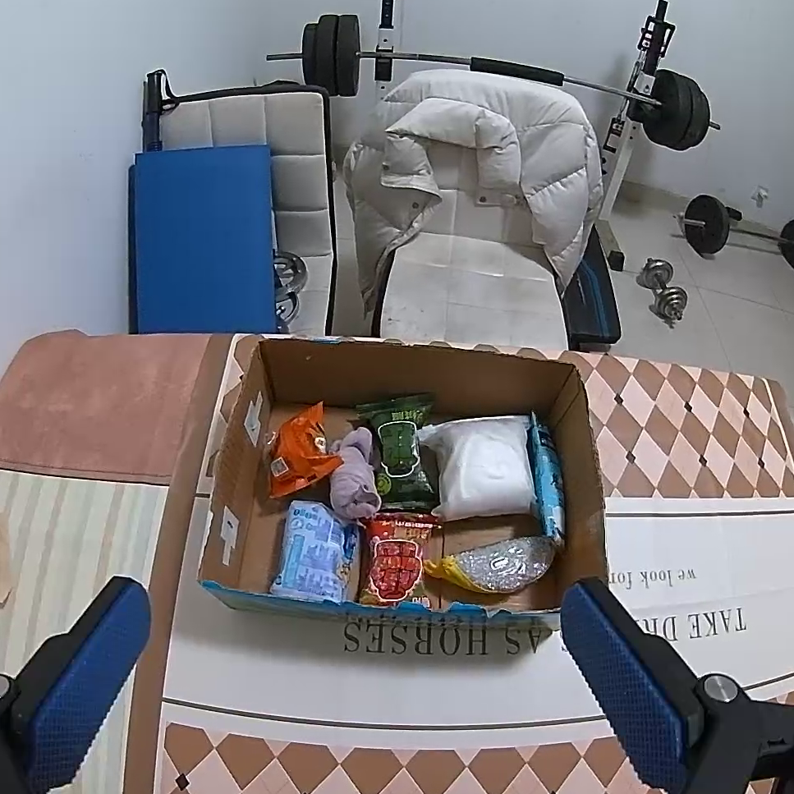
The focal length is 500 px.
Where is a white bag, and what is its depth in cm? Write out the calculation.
Location: (479, 452)
Endpoints: (471, 418), (481, 516)
Size in pixels = sqrt((481 - 471)^2 + (516 - 418)^2) = 99 px
Physical size ≈ 10.1 cm
Distance from the camera = focal length * physical size / size in pixels = 500 * 10.1 / 99 = 51.0 cm
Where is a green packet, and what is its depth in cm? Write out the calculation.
Location: (392, 419)
Endpoints: (394, 397), (400, 510)
Size in pixels = sqrt((400 - 394)^2 + (510 - 397)^2) = 113 px
Physical size ≈ 12.2 cm
Distance from the camera = focal length * physical size / size in pixels = 500 * 12.2 / 113 = 54.0 cm
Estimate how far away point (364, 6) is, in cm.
143.8
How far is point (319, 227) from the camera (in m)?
1.116
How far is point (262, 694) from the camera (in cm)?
43.3
